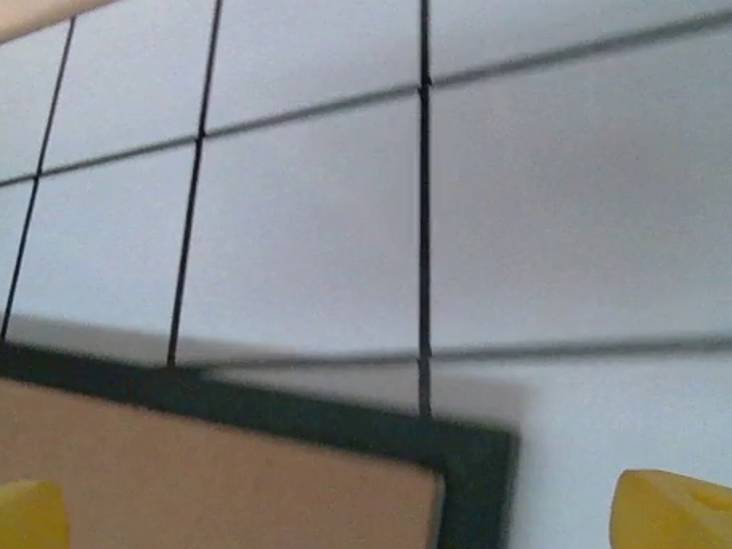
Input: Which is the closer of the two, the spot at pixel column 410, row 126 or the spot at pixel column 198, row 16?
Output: spot at pixel column 410, row 126
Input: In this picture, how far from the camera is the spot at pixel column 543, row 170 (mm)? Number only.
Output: 205
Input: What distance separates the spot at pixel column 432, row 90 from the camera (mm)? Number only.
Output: 231
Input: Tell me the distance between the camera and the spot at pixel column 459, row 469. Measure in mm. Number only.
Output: 180
